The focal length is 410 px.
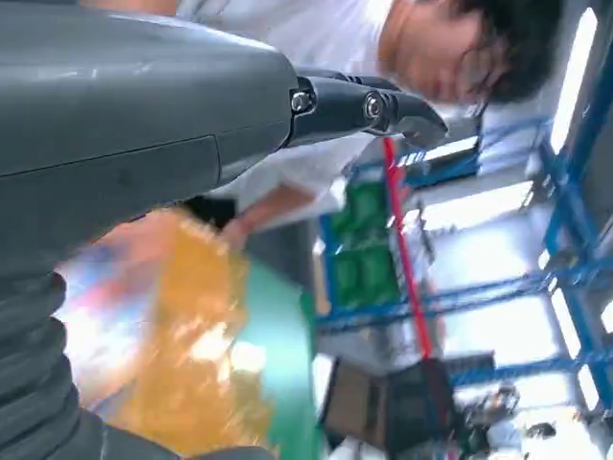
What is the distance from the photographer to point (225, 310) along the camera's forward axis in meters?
0.597

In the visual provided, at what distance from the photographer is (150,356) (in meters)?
0.444

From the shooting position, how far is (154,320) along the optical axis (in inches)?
18.24

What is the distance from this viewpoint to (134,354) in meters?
0.425

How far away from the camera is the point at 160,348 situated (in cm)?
46.0

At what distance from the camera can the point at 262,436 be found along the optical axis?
606 mm

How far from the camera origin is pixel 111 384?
0.391 metres

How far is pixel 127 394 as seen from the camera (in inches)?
15.92
